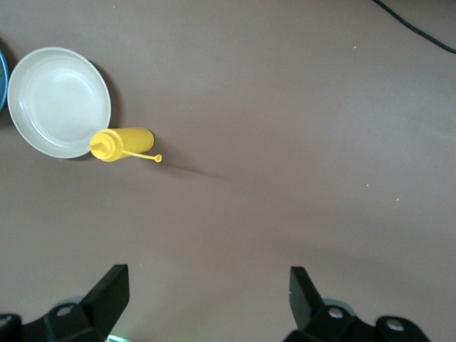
In image space, the end effector points at the yellow squeeze bottle after moving up.
Depth-wise, along the approach, the yellow squeeze bottle lies in front of the fingers by 23.0 cm.
I need to move sideways to line up with the yellow squeeze bottle, and the move is 15.0 cm left.
